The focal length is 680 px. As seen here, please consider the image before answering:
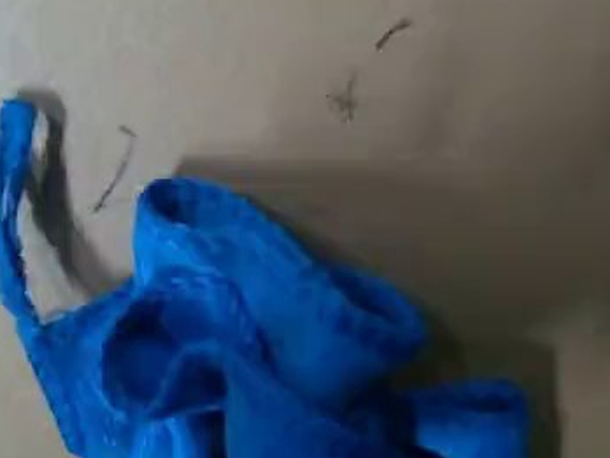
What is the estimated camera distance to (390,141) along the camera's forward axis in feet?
0.432

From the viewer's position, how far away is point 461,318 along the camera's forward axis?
155 millimetres

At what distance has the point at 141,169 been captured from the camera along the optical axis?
13.5 cm

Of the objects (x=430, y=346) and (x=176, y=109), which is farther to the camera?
(x=430, y=346)

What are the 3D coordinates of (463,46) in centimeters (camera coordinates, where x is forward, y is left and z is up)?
(12.2, -2.9, 3.3)

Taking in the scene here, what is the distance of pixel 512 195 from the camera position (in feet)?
0.452

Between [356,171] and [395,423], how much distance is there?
0.054 metres

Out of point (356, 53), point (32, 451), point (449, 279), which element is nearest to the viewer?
point (356, 53)

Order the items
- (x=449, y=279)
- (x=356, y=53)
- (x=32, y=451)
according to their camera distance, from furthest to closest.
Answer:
(x=32, y=451), (x=449, y=279), (x=356, y=53)

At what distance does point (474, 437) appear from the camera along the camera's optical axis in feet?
0.480

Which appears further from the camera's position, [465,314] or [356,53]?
[465,314]

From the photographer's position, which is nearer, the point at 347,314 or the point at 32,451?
the point at 347,314

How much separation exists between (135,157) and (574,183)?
8.8 centimetres

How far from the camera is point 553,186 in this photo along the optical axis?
0.137 metres

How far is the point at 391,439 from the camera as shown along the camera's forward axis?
0.462 ft

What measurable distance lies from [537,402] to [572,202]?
0.057 metres

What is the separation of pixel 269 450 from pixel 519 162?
0.237 ft

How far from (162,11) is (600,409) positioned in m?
0.140

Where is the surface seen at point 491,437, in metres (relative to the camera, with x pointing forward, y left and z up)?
(0.147, -0.040, -0.045)

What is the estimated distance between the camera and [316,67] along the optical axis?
0.406 ft

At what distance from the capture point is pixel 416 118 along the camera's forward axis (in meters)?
0.129

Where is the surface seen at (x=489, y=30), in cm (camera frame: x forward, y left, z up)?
(12.0, -3.3, 3.6)

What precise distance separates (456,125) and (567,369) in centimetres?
7.2
